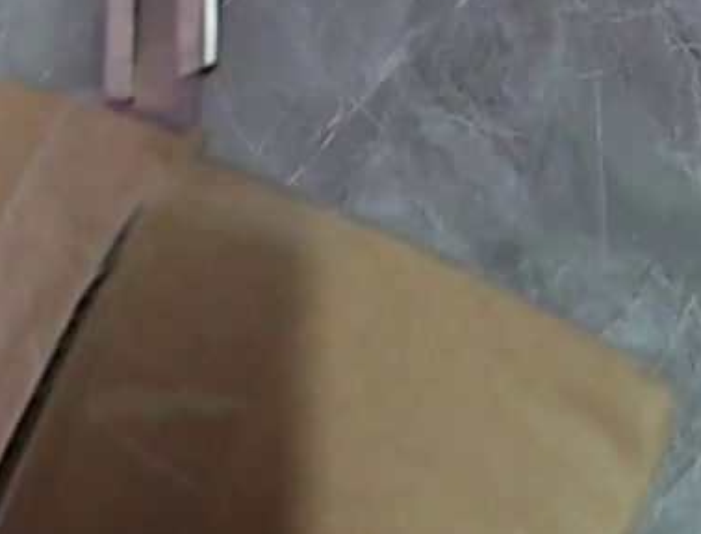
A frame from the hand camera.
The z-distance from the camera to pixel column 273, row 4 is 32.8 centimeters.
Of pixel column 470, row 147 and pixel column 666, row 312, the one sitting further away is pixel column 470, row 147.
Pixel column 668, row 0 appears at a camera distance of 26.3 centimeters.
